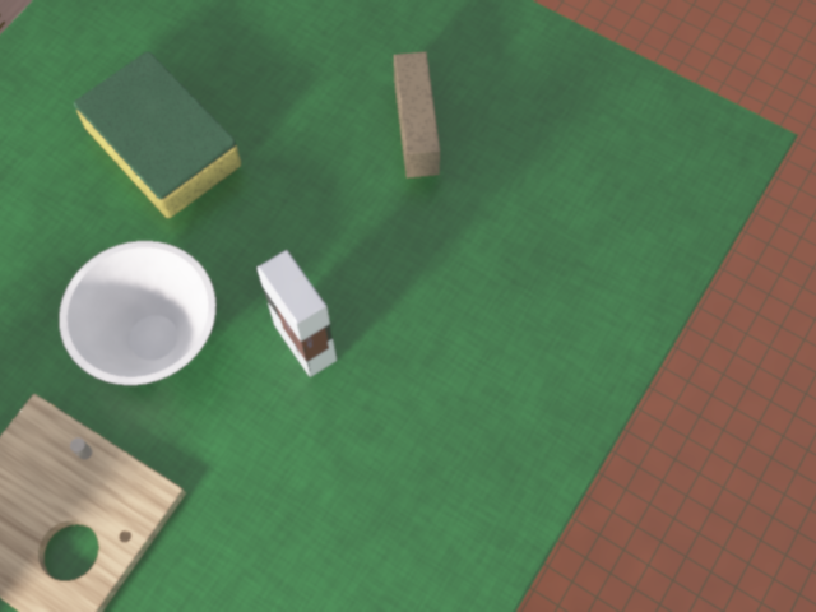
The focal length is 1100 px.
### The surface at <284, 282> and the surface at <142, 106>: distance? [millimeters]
Roughly 196mm.

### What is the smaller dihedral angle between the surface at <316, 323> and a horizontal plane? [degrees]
Roughly 90 deg.

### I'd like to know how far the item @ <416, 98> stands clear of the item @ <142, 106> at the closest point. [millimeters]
Roughly 110mm.

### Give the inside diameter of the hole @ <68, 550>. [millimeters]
Roughly 35mm.

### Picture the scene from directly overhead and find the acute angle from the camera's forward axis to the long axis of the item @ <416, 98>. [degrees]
Roughly 6 deg.

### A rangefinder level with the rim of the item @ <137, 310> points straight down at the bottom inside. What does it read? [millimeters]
Roughly 43mm.

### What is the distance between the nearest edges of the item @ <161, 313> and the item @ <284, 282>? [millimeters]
Roughly 31mm.

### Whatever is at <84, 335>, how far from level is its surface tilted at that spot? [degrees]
Roughly 60 deg.

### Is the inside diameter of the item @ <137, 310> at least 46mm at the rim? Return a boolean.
True

